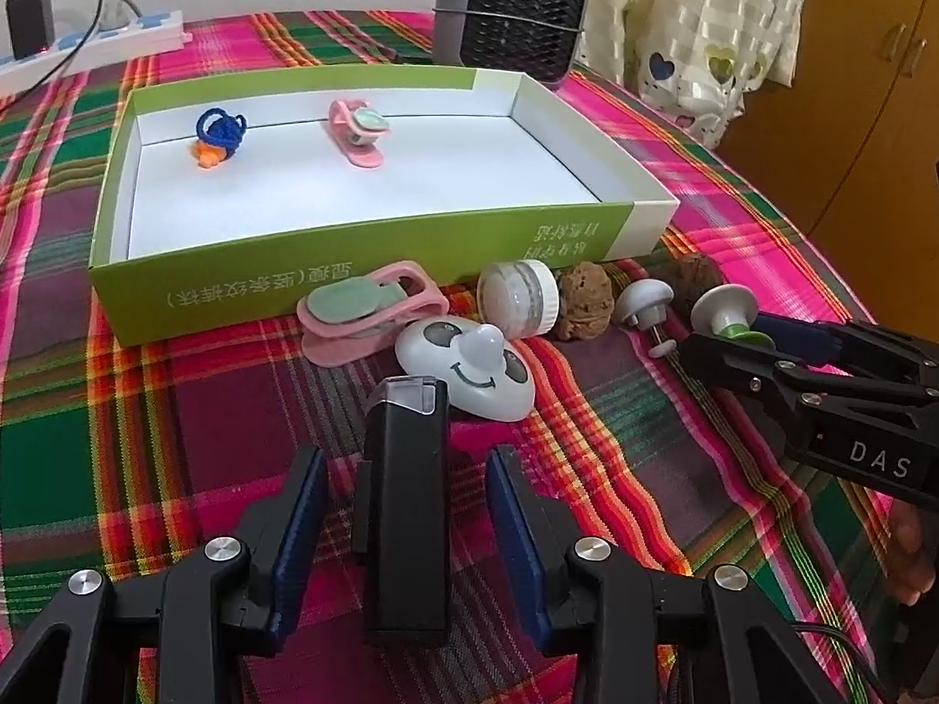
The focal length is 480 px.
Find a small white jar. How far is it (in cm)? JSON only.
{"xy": [519, 296], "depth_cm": 14.9}
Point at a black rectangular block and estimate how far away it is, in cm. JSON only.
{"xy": [405, 508], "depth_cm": 10.1}
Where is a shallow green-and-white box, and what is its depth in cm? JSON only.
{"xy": [222, 276], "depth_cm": 13.2}
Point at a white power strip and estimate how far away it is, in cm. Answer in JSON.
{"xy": [98, 45], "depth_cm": 28.8}
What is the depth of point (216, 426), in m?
0.128
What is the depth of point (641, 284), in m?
0.168
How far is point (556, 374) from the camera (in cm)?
15.9
